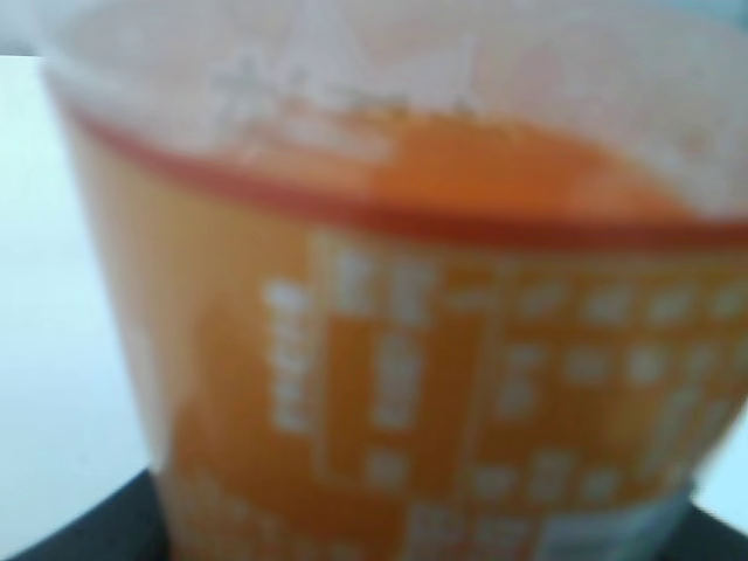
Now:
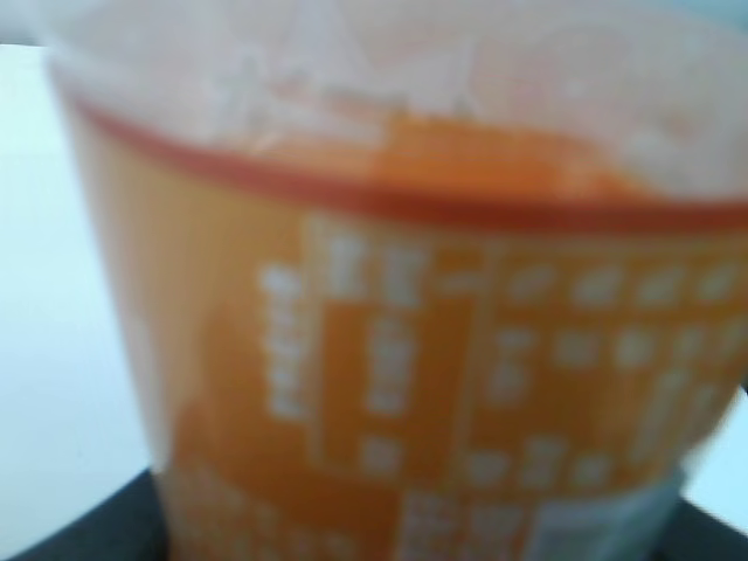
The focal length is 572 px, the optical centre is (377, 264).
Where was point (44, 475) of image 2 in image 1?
[50, 482]
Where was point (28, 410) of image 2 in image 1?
[32, 418]
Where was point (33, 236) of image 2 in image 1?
[33, 245]
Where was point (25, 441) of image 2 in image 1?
[30, 448]
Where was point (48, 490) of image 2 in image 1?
[54, 497]
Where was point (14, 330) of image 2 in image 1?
[17, 338]
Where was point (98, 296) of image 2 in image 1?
[100, 302]
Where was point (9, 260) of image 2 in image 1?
[11, 269]
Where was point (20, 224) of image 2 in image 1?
[20, 234]
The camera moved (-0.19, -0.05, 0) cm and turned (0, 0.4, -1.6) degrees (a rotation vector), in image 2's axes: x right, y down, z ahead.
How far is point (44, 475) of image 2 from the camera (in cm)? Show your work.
Match in image 1: (50, 482)
Lens distortion: small
With the camera's turn undone = (50, 482) rotated by (0, -0.4, 1.6) degrees = (39, 474)
Disparity in x = 39 - 44 = -5 px, too small to triangulate
Depth ~ 18.3 cm
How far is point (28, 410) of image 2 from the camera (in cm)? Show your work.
Match in image 1: (32, 418)
Lens distortion: small
With the camera's turn undone = (32, 418) rotated by (0, -0.4, 1.6) degrees = (22, 409)
Disparity in x = 22 - 28 = -6 px, too small to triangulate
Depth ~ 19.6 cm
